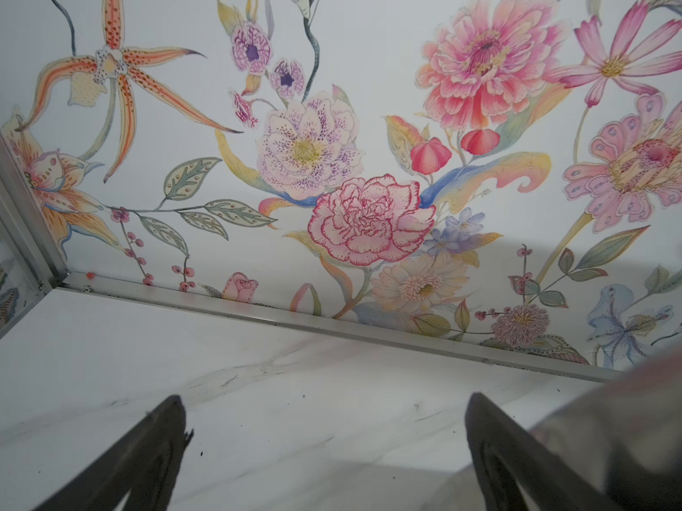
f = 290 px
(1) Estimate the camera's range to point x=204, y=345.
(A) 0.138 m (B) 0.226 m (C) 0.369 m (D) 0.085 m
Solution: C
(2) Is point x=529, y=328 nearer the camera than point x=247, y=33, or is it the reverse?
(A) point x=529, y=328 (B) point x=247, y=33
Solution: B
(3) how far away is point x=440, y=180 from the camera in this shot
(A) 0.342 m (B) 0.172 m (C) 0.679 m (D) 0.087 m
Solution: A
